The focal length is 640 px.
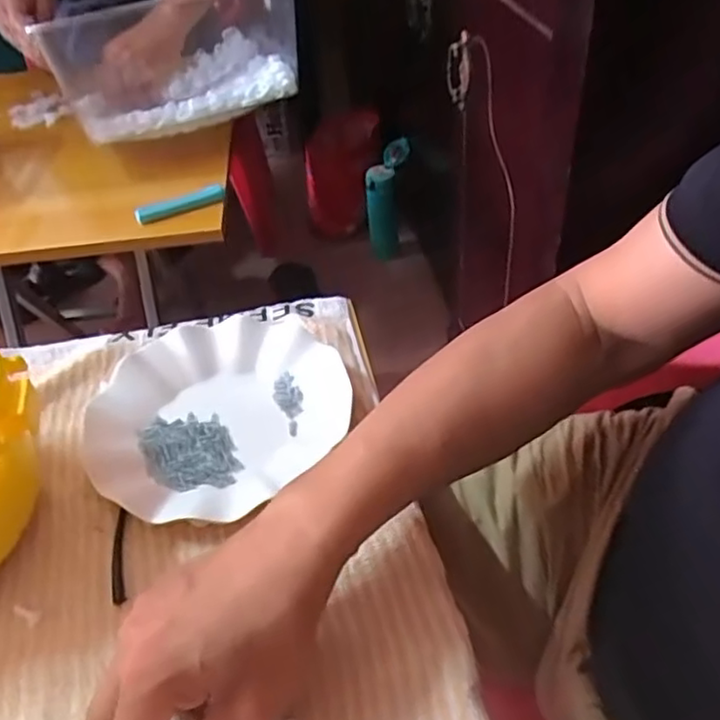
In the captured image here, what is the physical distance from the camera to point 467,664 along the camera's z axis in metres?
0.33

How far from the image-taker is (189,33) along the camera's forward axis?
2.987 feet

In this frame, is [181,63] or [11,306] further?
[11,306]

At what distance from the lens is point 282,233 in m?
1.49

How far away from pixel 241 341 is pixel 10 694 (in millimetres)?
276

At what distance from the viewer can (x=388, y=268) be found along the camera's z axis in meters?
1.58

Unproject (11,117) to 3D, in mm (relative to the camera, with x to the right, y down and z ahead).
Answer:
(-505, -352, 936)

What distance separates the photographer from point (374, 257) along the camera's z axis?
1.55 m

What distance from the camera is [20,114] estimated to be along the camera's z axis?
0.94 meters

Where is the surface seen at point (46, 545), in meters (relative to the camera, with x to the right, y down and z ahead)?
(-0.197, 0.116, 0.405)

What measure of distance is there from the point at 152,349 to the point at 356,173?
1.08 meters

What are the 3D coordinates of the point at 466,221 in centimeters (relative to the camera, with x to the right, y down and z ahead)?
(14.8, -19.1, 89.3)

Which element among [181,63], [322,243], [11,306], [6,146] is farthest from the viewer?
[322,243]

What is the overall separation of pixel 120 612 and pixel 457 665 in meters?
0.19

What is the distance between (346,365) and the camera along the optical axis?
493 mm

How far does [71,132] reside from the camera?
0.91m

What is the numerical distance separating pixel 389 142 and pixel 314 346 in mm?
1064

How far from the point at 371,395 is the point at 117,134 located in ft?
1.64

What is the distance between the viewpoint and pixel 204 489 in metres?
0.41

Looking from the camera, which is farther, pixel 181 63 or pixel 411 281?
pixel 411 281

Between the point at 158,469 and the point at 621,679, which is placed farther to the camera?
the point at 158,469

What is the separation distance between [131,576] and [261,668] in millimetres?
147

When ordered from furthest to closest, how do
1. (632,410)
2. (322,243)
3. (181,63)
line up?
1. (322,243)
2. (181,63)
3. (632,410)
